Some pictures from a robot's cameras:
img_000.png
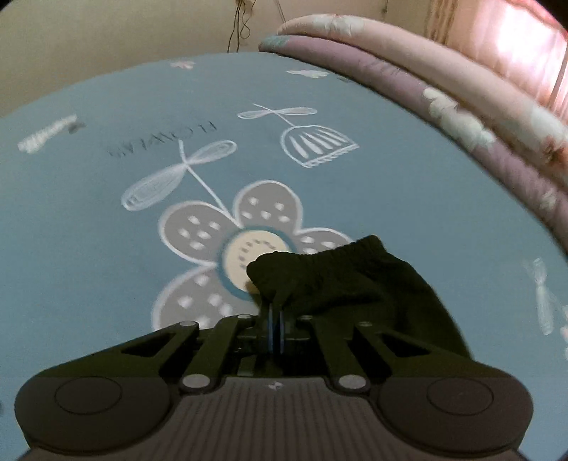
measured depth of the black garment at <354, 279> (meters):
0.155
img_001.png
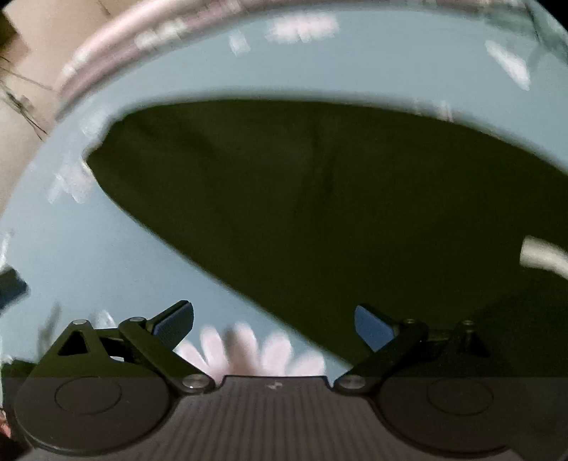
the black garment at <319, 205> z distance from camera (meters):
0.205
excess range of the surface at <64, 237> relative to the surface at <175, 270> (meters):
0.091
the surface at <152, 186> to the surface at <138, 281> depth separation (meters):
0.047
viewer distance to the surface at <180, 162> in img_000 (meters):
0.252
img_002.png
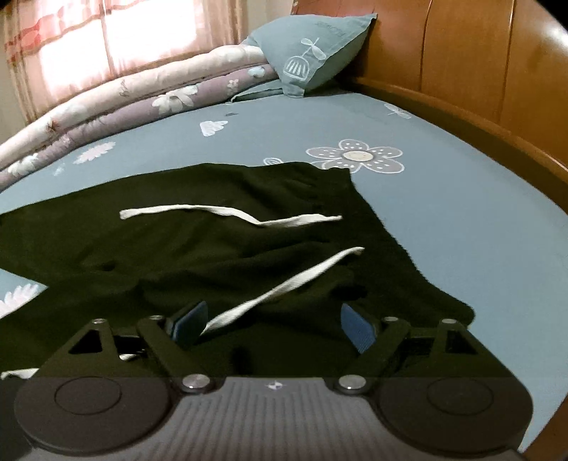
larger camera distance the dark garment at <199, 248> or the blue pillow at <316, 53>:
blue pillow
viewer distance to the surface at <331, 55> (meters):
0.666
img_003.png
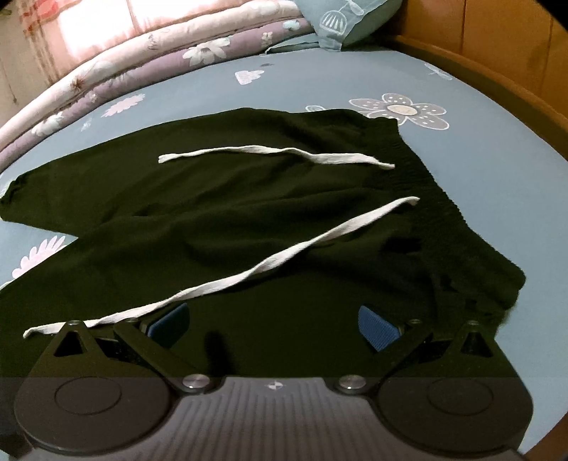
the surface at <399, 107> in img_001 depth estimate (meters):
0.226
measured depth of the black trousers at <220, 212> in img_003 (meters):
0.209
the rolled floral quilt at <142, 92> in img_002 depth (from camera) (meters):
0.739
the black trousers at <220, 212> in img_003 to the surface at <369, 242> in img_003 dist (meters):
0.116
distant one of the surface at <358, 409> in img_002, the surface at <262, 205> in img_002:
surface at <262, 205> in img_002
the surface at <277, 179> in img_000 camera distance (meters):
0.251
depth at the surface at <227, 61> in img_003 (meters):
0.742
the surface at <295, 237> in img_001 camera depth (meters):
0.201
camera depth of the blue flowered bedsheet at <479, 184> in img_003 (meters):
0.219
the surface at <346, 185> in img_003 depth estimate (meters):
0.207
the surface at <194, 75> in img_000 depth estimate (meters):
0.453
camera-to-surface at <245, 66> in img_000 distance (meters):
0.519
